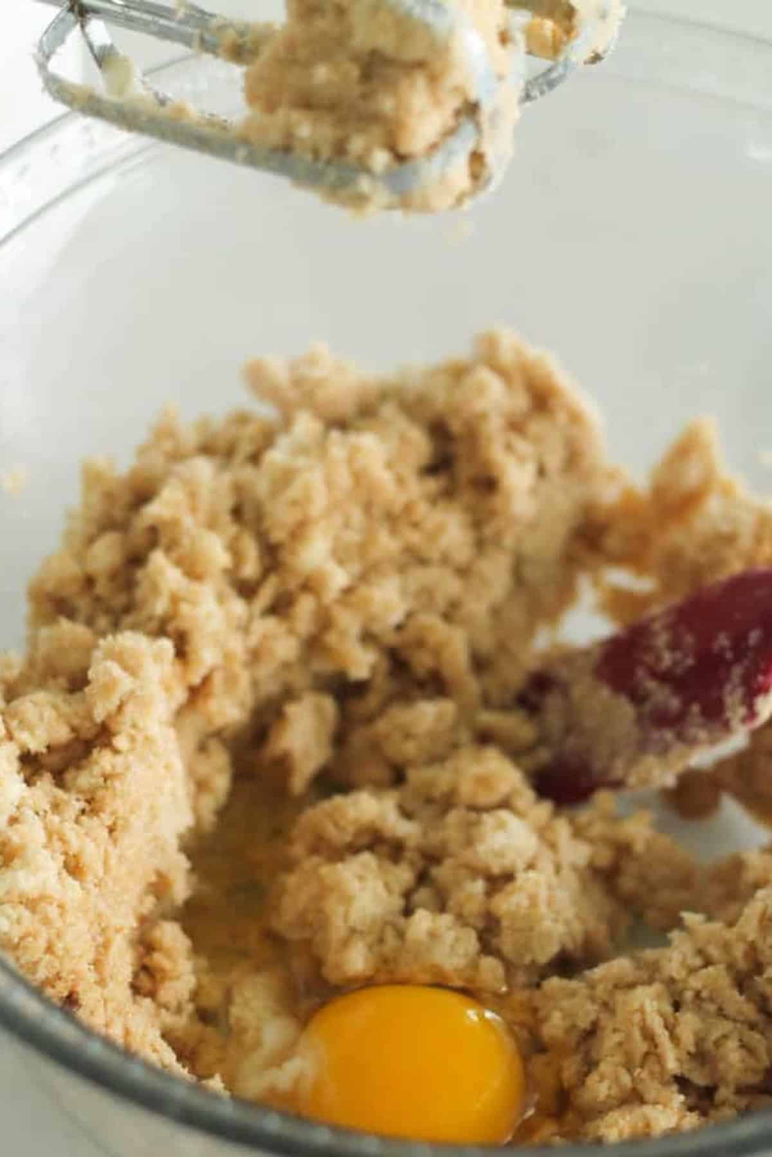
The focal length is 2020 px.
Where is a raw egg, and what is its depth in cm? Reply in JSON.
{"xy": [413, 1066], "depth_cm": 36.0}
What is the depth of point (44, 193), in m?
0.423
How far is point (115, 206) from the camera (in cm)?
43.9
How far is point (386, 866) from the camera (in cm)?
39.8
